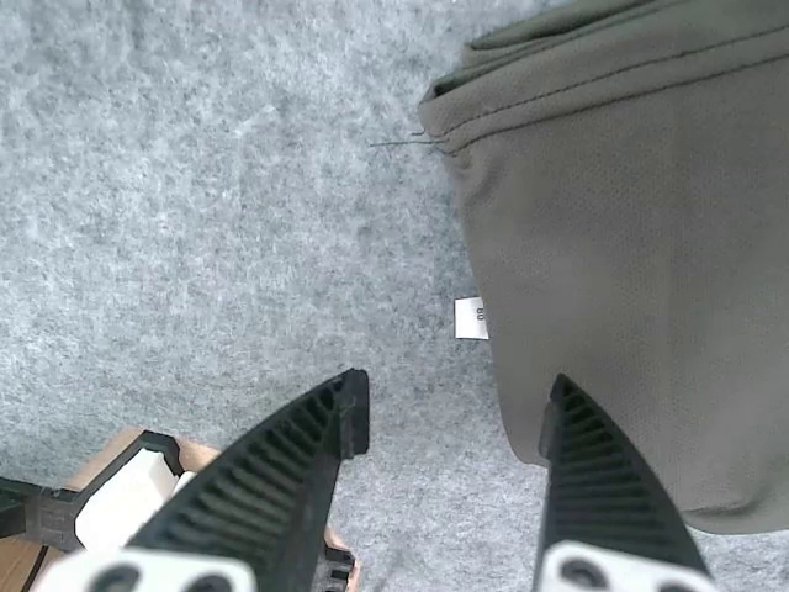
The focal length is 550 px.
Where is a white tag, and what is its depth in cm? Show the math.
Position in the image: (471, 318)
Edges: (471, 297), (471, 338)
Apparent span = 338 - 297 = 41 px
Real span ≈ 1.5 cm
Distance from the camera = focal length * real span / apparent span = 550 * 1.5 / 41 = 20.1 cm
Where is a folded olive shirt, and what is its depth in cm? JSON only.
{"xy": [592, 246], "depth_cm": 17.0}
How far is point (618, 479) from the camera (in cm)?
9.5
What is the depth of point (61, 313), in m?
0.225
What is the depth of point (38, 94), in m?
0.186
